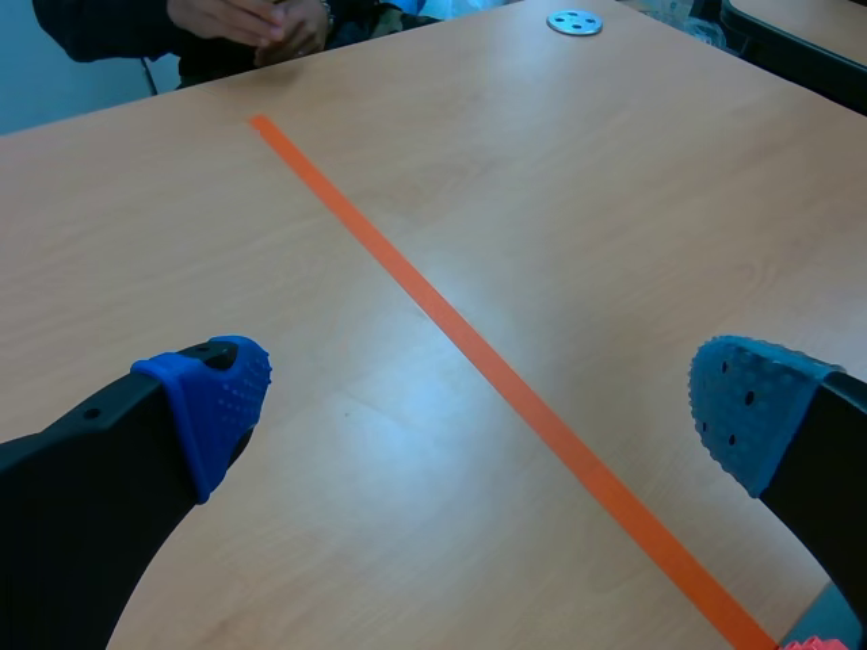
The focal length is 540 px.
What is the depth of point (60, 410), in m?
0.329
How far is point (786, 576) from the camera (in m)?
0.291
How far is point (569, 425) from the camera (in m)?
0.340
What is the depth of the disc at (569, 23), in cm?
71.4
